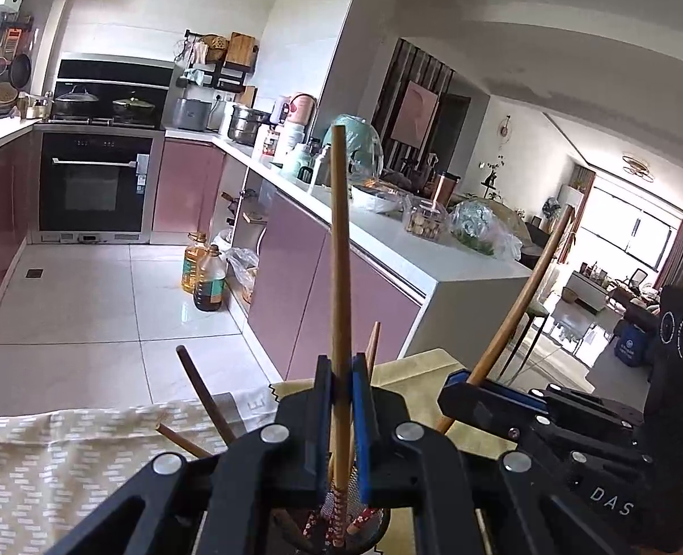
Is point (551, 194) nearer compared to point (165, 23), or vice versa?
point (165, 23)

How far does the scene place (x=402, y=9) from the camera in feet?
8.038

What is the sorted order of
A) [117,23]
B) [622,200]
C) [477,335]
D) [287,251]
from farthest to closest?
[622,200]
[117,23]
[287,251]
[477,335]

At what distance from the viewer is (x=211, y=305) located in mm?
1762

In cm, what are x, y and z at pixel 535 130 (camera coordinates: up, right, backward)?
(237.7, 316.4, -468.8)

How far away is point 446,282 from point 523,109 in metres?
5.075

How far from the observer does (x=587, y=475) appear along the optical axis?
0.291 feet

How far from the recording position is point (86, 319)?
4.401 ft

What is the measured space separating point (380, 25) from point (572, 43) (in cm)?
144.9

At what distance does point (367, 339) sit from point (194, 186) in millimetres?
1829

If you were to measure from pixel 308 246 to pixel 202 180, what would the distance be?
143.7 centimetres

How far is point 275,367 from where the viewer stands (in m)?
1.377

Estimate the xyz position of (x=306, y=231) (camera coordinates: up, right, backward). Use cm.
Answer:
(15.3, -11.7, -115.0)

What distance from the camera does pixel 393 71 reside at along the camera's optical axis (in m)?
3.134

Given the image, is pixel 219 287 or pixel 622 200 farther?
pixel 622 200

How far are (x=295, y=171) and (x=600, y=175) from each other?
6.848 m

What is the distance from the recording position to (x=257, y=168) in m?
1.432

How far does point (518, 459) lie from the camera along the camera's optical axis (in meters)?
0.065

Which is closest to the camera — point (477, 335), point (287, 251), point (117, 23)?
point (477, 335)

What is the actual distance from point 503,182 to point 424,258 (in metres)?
4.811

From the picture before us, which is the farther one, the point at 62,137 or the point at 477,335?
the point at 62,137

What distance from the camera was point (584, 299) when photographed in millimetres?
3855

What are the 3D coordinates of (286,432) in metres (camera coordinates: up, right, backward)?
(-0.038, -0.014, -0.080)
